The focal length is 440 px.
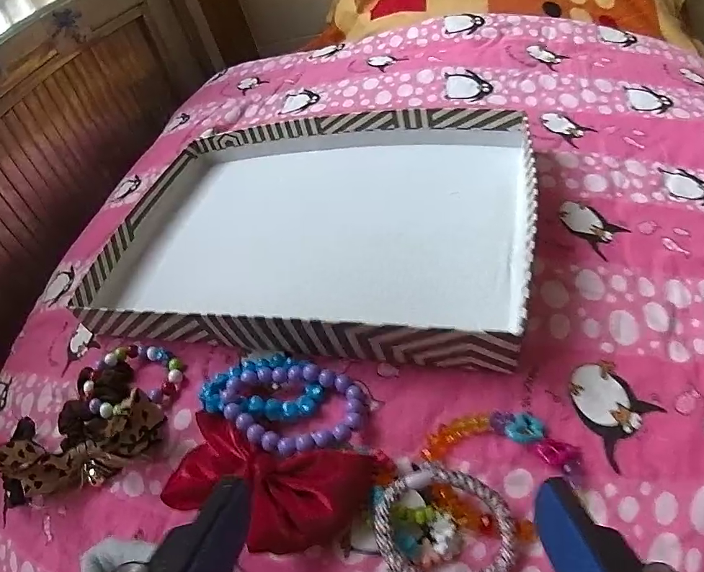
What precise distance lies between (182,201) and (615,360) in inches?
15.47

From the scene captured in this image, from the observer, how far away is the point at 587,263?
25.2cm

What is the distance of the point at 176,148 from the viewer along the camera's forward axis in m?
0.500

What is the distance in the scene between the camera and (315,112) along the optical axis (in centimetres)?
47.3

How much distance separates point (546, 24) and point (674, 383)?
1.537 feet

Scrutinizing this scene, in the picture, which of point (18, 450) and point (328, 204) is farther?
point (328, 204)

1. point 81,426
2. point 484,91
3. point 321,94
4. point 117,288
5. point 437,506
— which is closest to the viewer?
point 437,506

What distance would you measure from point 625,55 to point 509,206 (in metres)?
0.324

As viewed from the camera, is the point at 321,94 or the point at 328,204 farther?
the point at 321,94

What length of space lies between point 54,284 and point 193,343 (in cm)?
24.2

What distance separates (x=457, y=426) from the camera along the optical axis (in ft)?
0.660

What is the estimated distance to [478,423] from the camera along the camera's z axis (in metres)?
0.199

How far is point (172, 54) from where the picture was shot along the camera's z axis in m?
0.716

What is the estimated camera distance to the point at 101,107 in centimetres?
59.7

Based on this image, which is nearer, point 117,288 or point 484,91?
point 117,288

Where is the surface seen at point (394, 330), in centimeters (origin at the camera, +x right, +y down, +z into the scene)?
(2.0, 2.1, 20.7)

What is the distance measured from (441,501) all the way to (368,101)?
0.413 meters

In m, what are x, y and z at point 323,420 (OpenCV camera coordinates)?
(-0.015, 0.069, 0.223)

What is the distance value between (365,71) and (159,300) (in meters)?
0.358

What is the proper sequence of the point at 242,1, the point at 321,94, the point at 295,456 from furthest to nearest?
the point at 242,1
the point at 321,94
the point at 295,456

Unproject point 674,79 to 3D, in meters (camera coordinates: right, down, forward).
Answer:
(0.351, -0.258, 0.368)

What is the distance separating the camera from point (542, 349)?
220mm

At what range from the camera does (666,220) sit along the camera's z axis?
10.32 inches
